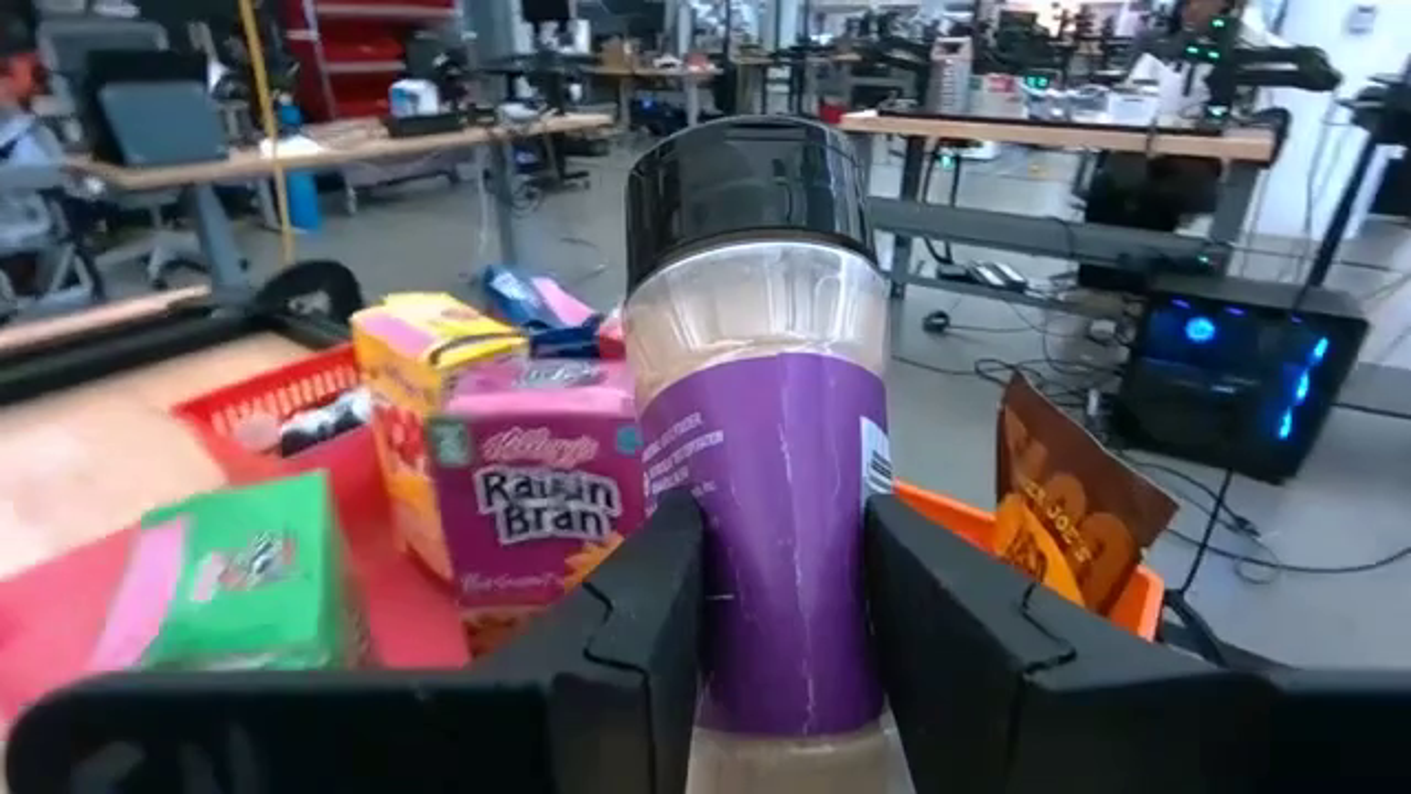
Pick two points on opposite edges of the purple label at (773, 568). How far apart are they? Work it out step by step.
True span ≈ 4.9 cm
Edge pixels: (759, 357), (785, 734)
Span in pixels = √((785 − 759)² + (734 − 357)²) = 378 px
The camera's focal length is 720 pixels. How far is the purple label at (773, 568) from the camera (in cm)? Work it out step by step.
Depth = focal length × true span ÷ span in pixels = 720 × 4.9 ÷ 378 = 9.3 cm
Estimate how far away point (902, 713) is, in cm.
8.5
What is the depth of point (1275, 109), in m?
2.146
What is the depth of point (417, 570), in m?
0.337
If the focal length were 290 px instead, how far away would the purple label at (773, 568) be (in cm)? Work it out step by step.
Depth = focal length × true span ÷ span in pixels = 290 × 4.9 ÷ 378 = 3.8 cm
